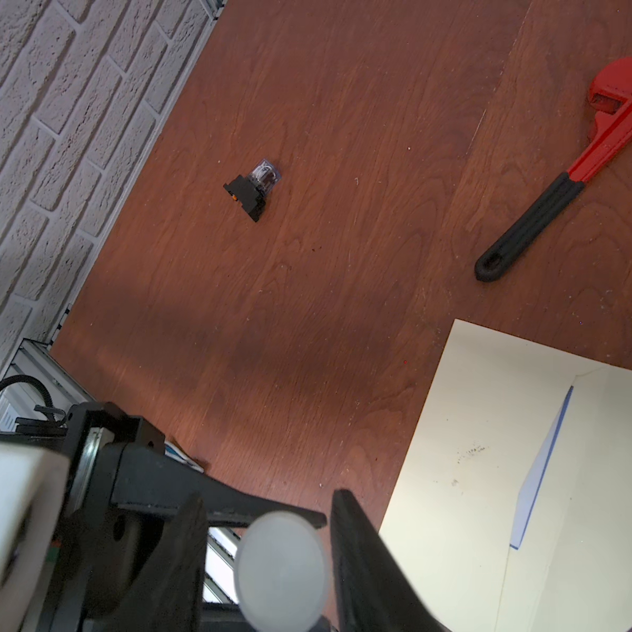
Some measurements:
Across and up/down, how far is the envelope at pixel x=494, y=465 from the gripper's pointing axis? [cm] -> Right 18.6 cm; down 14.6 cm.
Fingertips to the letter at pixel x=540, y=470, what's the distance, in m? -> 0.283 m.
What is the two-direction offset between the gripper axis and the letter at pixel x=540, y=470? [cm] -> Right 21.2 cm; down 13.9 cm.
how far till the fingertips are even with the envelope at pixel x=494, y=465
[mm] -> 138 mm.
